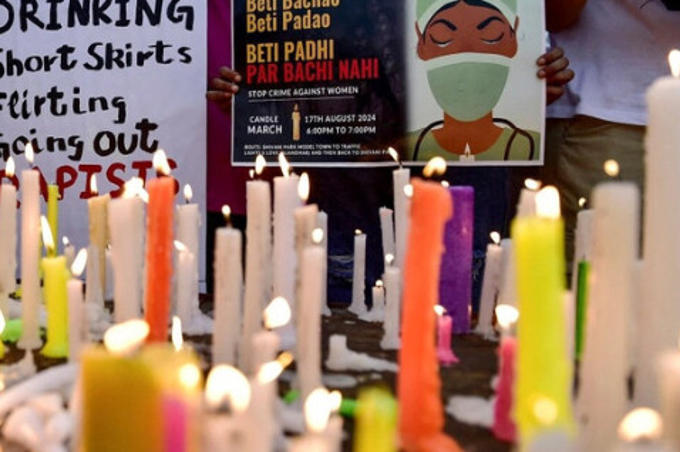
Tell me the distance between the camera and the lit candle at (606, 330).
74.3 cm.
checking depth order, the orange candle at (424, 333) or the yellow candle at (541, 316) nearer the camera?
The yellow candle.
